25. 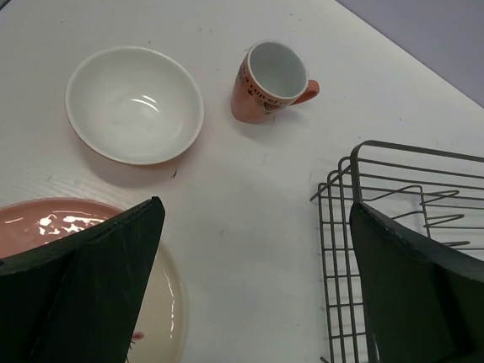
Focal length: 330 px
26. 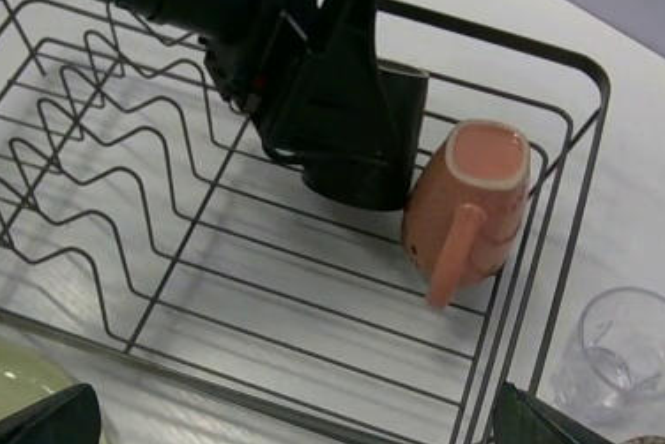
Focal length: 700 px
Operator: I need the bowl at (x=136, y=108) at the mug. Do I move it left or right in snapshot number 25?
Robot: right
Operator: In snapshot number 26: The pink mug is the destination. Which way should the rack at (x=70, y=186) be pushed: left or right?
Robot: right
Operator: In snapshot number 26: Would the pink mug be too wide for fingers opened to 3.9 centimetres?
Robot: yes
